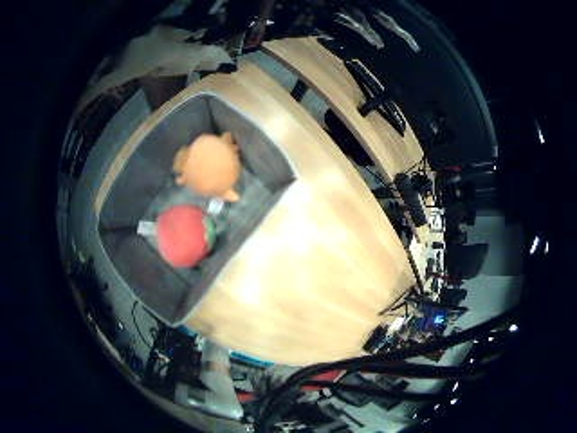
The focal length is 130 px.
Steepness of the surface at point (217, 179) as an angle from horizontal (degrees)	38
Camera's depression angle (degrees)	73
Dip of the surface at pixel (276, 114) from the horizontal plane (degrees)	0
